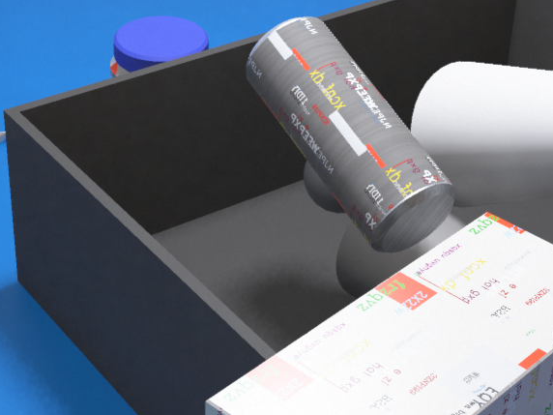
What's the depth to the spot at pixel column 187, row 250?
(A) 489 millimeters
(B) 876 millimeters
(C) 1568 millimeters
B
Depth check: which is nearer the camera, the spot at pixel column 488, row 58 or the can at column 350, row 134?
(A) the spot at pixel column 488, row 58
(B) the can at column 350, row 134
B
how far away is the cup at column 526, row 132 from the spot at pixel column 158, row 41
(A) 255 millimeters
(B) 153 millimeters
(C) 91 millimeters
A
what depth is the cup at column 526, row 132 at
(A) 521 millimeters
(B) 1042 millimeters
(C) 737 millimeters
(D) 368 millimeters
C
